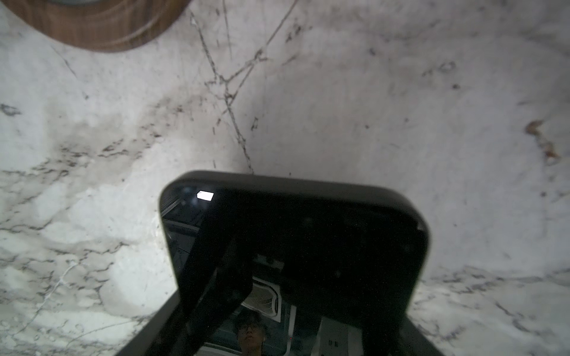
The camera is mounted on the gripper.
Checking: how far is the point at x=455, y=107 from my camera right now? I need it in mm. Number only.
70
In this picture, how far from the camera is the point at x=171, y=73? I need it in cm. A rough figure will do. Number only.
8
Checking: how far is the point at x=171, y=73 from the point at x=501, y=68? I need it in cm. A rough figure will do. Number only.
12
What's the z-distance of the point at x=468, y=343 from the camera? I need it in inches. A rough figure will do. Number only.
4
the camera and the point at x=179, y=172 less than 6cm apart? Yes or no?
No
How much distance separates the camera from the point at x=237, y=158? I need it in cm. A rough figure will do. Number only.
8
